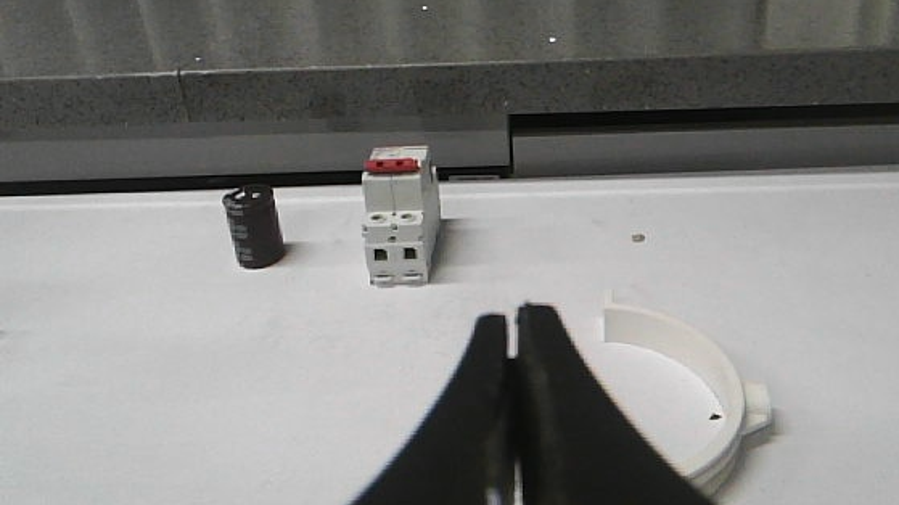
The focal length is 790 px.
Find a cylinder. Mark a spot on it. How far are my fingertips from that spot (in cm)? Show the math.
Where the fingertips would meet: at (529, 372), depth: about 11.7 cm
Cylinder: at (254, 225), depth: about 48.9 cm
Ahead = object depth - fingertip depth = 48.9 - 11.7 = 37.2 cm
Right of the fingertips: about -16.0 cm
Down from the fingertips: about 1.2 cm
Straight-line distance = sqrt(ahead^2 + right^2 + down^2) = sqrt(37.2^2 + (-16.0)^2 + 1.2^2) = 40.5 cm
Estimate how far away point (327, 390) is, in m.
0.397
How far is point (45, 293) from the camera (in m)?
0.490
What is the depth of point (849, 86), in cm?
53.4
